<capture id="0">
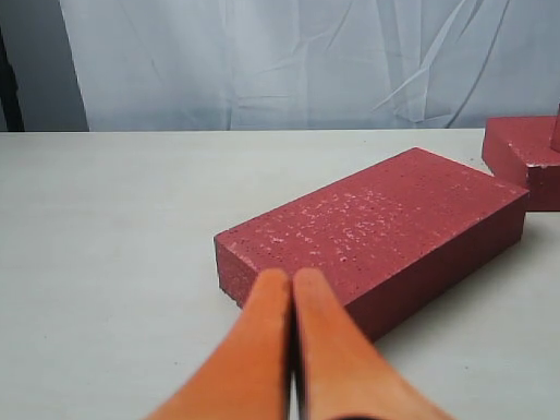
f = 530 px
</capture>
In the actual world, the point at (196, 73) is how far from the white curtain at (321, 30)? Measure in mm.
176 mm

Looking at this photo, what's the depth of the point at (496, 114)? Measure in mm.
713 mm

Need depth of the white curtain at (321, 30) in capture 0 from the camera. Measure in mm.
669 mm

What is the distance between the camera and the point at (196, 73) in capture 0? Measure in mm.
709 mm

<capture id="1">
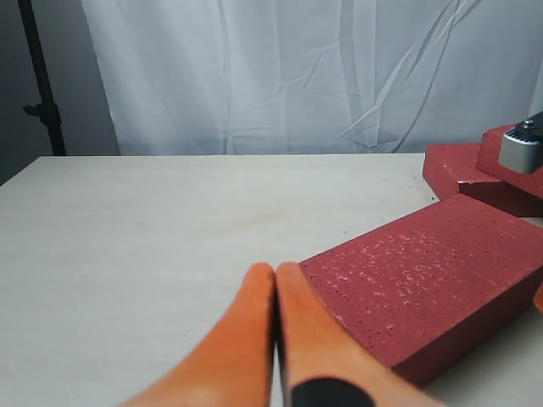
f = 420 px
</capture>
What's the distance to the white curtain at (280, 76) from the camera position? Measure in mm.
686 mm

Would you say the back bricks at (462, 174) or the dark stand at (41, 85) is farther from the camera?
the dark stand

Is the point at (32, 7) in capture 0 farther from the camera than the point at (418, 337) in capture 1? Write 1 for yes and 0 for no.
1

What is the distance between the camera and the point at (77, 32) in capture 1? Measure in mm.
690 mm

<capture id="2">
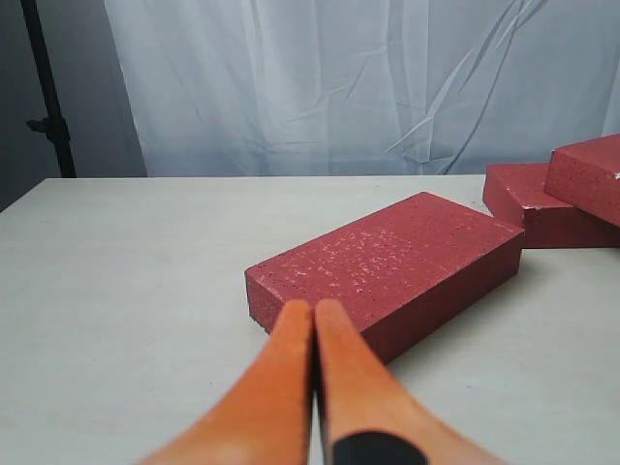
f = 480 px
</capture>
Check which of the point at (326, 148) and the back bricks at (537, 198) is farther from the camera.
the point at (326, 148)

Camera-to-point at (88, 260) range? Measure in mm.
513 mm

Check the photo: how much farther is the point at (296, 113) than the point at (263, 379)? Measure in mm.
625 mm

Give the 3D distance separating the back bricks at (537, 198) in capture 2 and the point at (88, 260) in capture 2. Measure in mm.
481 mm

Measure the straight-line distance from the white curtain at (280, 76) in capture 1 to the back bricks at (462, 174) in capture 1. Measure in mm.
324 mm

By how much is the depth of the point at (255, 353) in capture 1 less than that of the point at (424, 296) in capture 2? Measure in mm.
302 mm

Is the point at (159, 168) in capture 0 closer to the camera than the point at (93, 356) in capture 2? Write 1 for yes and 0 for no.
0

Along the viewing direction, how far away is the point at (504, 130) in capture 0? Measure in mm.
559 mm

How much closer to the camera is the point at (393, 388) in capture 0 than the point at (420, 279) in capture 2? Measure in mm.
307 mm

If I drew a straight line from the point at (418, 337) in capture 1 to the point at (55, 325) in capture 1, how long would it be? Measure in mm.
304 mm

